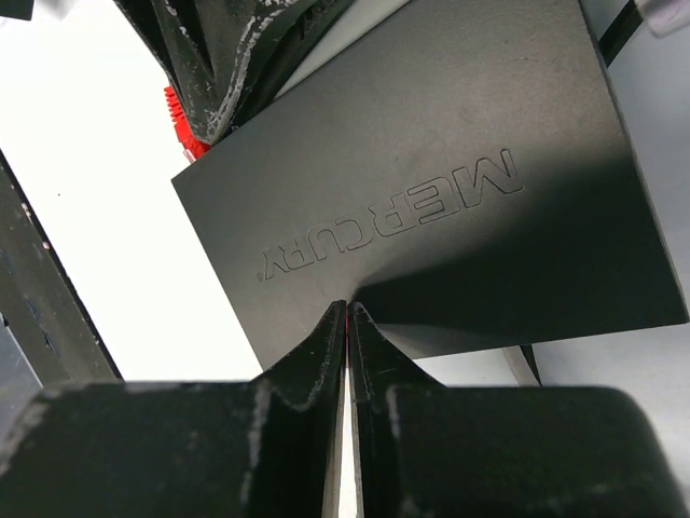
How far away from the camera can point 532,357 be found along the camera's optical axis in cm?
16.1

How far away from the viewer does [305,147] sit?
144mm

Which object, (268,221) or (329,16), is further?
(268,221)

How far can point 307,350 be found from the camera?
3.87 inches

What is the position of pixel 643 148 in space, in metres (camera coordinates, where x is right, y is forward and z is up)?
(0.087, 0.123, 0.034)

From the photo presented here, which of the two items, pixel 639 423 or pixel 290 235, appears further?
pixel 290 235

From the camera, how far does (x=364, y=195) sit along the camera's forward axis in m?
0.137

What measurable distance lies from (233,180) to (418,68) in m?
0.086

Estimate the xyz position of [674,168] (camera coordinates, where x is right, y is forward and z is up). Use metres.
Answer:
(0.095, 0.122, 0.027)

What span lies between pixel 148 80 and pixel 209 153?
0.070 metres

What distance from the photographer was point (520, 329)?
121 mm

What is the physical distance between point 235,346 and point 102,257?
11.3 cm

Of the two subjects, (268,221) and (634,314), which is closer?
(634,314)

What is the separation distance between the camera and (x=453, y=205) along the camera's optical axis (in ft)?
0.397

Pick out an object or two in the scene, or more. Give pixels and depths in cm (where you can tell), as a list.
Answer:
- switch [431,194]: 12.4 cm
- red cable [175,111]

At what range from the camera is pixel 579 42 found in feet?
0.303

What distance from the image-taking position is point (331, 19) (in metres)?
0.141

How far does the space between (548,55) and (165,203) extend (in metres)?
0.197
